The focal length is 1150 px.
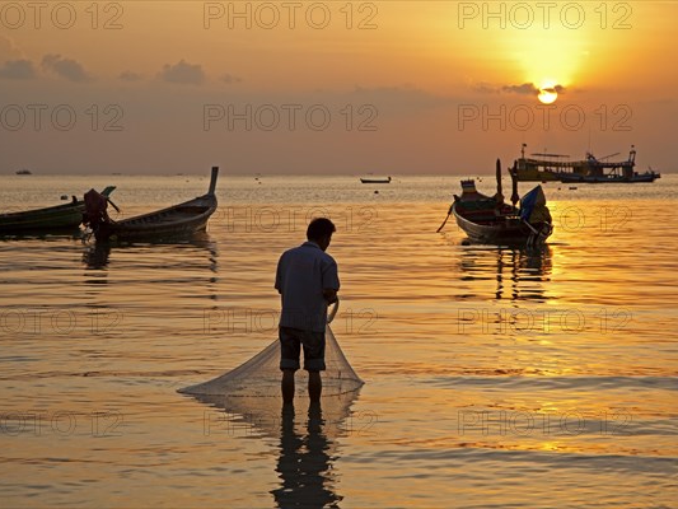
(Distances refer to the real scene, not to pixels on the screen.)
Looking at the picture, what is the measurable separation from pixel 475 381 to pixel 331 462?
4201 mm

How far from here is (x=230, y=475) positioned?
8.95 metres

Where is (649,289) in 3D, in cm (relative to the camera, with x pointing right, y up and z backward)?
(664, -75, -2469)

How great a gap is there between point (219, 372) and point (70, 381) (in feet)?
5.91

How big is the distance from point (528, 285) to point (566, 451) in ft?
54.1

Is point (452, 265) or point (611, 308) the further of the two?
point (452, 265)

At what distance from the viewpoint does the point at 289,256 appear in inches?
420

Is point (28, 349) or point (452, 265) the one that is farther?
point (452, 265)

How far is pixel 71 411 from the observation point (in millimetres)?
11312

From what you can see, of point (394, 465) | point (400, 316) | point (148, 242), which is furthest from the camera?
point (148, 242)

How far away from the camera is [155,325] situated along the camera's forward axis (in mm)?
18333

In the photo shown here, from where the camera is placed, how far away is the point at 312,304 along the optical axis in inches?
419

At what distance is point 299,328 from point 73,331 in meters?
7.73

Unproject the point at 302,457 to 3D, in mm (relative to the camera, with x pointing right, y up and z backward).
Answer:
(-305, -1678, -9513)

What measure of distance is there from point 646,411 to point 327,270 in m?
3.65

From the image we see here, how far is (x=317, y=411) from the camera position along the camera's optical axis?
36.9 ft

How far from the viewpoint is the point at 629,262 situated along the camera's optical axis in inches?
1304

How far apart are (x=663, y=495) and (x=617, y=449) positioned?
1402mm

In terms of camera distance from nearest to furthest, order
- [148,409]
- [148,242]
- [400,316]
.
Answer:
[148,409], [400,316], [148,242]

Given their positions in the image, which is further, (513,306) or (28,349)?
(513,306)

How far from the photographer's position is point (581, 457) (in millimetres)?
9574

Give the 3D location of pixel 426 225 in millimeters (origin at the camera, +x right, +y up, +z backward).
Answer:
(4540, 1480, -59577)

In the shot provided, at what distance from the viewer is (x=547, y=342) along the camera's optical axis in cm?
1643
